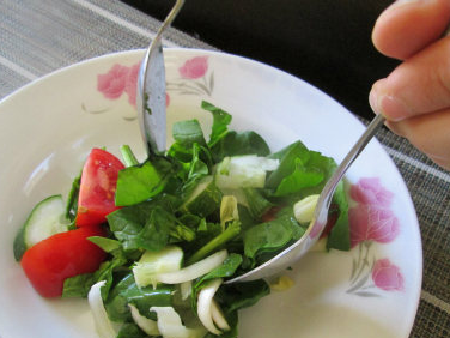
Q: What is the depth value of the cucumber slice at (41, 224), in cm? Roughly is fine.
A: 32
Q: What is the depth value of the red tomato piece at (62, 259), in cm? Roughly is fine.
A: 30
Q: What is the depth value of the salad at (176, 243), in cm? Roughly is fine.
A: 31
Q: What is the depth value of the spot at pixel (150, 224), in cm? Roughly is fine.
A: 30
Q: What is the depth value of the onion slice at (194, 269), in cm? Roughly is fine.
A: 30
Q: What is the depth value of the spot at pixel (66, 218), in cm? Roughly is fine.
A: 33
